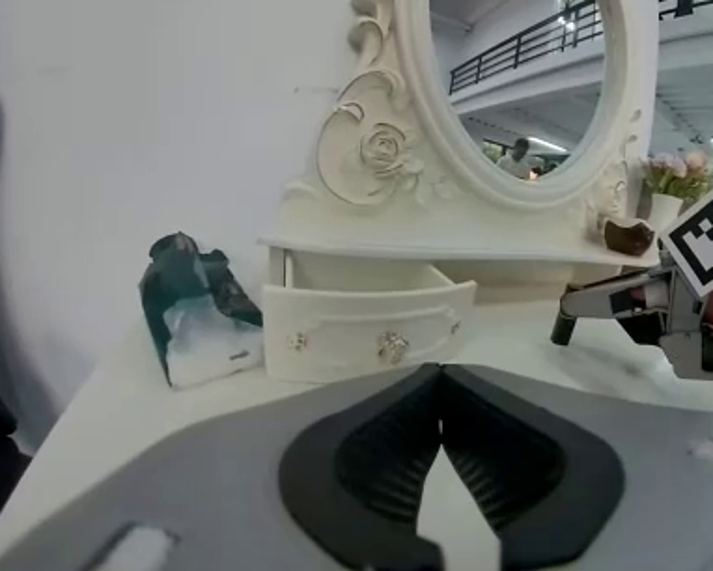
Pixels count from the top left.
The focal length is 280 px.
(1) Which lies at the greater depth: the spot at [587, 109] or the spot at [282, 51]? Answer in a sentence.
Solution: The farther one is the spot at [587, 109].
(2) Is it the spot at [635, 236] or the spot at [366, 256] that's closer to the camera? Answer in a sentence.
Solution: The spot at [366, 256] is closest.
(3) What's the straight distance from the spot at [579, 21] over to the spot at [587, 109]? [millimeters] Tell me briefly.
Solution: Roughly 1282 millimeters.
(4) Depth-wise, how much farther is the spot at [579, 21] than the spot at [213, 280]? [millimeters] Answer in a sentence.
Solution: The spot at [579, 21] is farther by 1619 millimeters.
(5) How much distance lies between the spot at [234, 83] and the spot at [366, 256], point to point? [millimeters] Tell me briefly.
Solution: Just about 306 millimeters.
